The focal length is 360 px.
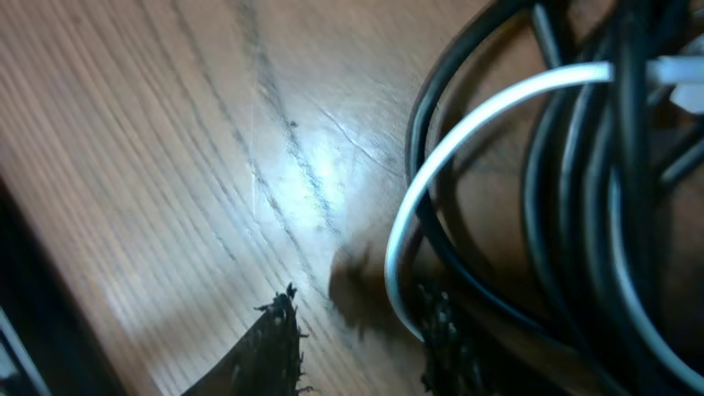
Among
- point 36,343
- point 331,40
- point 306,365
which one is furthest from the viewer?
point 36,343

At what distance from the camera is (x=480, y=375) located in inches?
2.43

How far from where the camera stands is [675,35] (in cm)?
6.7

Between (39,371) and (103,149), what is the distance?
95 millimetres

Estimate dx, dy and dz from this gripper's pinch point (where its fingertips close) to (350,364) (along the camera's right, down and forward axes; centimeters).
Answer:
(0.1, 1.6, 1.4)

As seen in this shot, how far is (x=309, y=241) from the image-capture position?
4.19 inches

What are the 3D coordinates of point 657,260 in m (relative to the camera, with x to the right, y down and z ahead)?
(0.067, 0.014, 0.076)

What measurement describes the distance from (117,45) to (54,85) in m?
0.037

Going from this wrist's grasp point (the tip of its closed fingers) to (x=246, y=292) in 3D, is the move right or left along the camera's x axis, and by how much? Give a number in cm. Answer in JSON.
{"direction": "left", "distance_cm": 3.3}

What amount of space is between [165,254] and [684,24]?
153 mm

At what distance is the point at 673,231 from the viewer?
0.075m

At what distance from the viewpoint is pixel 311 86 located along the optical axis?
98 millimetres

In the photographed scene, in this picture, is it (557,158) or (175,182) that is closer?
(557,158)

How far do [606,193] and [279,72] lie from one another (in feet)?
0.280

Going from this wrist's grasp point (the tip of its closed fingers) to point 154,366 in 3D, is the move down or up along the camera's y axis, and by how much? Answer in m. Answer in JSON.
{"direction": "down", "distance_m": 0.033}

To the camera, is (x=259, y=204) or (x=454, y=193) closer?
(x=454, y=193)

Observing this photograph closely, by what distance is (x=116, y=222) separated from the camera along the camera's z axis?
134mm

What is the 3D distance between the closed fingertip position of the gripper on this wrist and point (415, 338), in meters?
0.020

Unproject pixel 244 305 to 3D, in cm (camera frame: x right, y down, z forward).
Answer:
(-3.5, 3.6, 11.9)

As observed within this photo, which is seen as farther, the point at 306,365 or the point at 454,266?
the point at 306,365

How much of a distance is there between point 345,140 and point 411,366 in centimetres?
6.7

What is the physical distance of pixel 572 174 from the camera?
0.251 feet

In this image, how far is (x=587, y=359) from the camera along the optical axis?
8.2 centimetres

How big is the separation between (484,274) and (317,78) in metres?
0.068

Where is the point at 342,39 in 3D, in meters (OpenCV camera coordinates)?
(-0.002, -0.041, 0.093)

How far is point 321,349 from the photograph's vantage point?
111 millimetres

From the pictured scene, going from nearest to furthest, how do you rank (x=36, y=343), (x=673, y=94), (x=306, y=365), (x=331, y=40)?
(x=673, y=94), (x=331, y=40), (x=306, y=365), (x=36, y=343)
